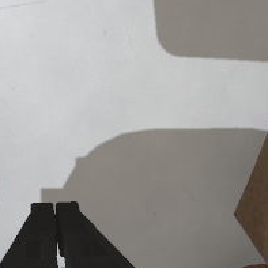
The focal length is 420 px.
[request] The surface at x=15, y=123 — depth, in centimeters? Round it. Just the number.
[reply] 16
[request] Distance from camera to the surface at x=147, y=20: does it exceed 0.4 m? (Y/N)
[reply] N
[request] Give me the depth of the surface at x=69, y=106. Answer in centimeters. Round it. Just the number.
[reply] 17
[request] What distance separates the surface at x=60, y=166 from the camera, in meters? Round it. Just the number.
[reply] 0.17
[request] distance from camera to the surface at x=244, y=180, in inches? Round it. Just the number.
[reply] 8
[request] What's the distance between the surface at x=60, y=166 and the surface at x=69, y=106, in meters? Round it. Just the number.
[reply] 0.03
